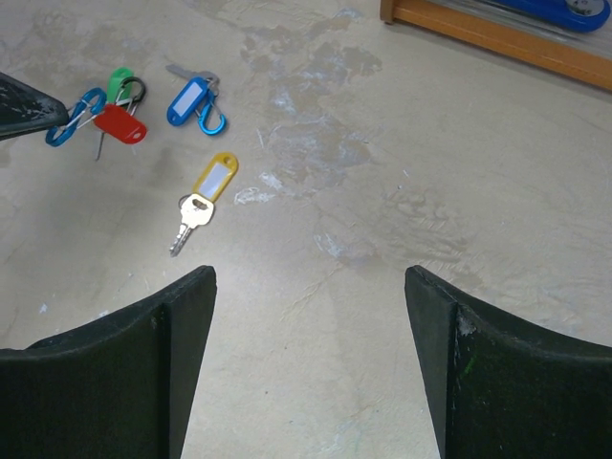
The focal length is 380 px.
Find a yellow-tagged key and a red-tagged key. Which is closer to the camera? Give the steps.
Yellow-tagged key: at (220, 171), depth ≈ 31.3 cm
Red-tagged key: at (116, 121), depth ≈ 26.2 cm
Comparison: 26.2 < 31.3
Closer to the camera: red-tagged key
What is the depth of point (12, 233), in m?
0.325
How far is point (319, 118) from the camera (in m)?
0.316
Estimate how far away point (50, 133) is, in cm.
24.6
